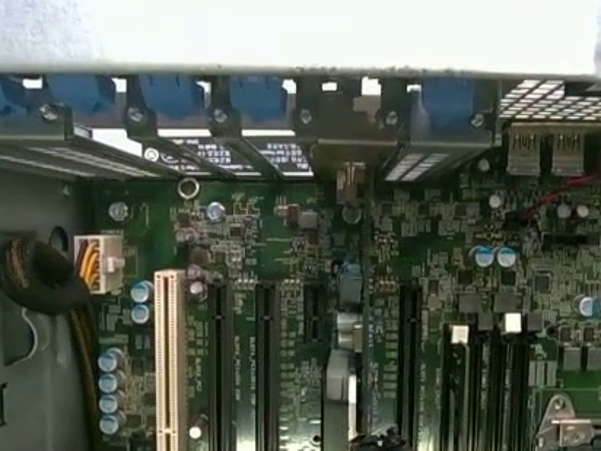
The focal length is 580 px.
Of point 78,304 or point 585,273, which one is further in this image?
point 585,273

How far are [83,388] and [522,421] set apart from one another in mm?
192

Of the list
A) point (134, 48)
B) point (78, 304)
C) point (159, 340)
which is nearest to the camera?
point (134, 48)

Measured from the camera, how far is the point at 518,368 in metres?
0.237

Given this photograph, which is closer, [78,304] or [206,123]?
[206,123]

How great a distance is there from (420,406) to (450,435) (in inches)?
0.73

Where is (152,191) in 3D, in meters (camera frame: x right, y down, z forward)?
(-0.063, -0.014, 0.254)

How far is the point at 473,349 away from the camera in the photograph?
23.6cm

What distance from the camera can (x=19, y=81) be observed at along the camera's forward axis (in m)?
0.141

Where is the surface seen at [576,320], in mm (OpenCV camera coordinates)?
(121, 41, 239)

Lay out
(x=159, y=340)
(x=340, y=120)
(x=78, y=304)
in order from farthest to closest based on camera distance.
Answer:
(x=159, y=340) > (x=78, y=304) > (x=340, y=120)

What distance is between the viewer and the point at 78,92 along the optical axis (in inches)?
5.21

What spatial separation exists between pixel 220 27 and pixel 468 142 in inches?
2.61

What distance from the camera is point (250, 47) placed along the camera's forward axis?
10.0 cm

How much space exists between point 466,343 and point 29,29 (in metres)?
0.184

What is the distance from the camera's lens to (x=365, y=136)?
139 mm

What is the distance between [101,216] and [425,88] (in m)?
0.173

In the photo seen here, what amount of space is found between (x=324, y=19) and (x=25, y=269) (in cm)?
14.2

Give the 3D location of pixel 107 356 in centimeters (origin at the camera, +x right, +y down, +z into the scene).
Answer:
(-8.2, 5.6, 24.7)

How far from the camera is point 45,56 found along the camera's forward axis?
0.337 feet

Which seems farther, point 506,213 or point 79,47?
point 506,213

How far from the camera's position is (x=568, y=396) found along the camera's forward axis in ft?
0.780

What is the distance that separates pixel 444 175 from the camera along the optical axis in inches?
9.60
